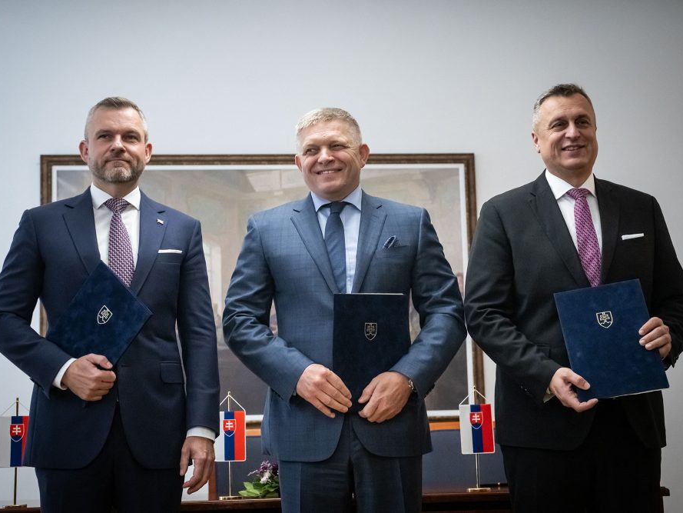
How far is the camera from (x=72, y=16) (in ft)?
15.1

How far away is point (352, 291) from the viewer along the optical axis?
2.19m

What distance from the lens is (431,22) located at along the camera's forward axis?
4.80 meters

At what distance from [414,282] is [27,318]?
1.14m

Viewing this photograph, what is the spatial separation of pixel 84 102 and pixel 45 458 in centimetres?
306

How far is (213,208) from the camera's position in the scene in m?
4.53

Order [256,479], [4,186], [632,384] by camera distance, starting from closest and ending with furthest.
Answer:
[632,384] < [256,479] < [4,186]

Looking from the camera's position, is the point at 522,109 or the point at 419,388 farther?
the point at 522,109

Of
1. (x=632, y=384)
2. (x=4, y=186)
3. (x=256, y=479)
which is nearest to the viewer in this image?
(x=632, y=384)

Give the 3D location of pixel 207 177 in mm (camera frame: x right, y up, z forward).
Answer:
(-808, 476, 4536)

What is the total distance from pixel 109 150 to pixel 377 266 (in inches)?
35.1

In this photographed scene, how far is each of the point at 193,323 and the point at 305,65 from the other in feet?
9.21

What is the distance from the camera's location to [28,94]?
455 centimetres

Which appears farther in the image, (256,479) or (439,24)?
(439,24)

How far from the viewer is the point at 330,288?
218 cm

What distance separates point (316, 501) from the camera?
2.01 m

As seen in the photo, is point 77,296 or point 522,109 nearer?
point 77,296

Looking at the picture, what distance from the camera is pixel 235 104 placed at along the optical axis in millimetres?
4628

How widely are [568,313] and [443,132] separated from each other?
276 centimetres

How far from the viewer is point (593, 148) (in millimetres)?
2388

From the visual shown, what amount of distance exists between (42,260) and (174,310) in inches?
15.8

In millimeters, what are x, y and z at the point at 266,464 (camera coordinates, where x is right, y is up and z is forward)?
(-315, -877, 3195)

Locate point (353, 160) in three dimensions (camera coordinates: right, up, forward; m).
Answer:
(0.04, 0.30, 2.34)
